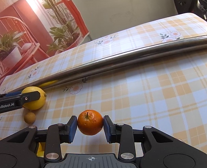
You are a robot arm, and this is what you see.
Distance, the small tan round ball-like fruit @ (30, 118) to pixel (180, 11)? Around 129.1 cm.
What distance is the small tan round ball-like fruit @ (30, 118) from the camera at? Around 23.4 cm.
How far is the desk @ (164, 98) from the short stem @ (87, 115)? Around 12.2 cm.
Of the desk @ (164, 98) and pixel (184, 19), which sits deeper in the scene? Pixel (184, 19).
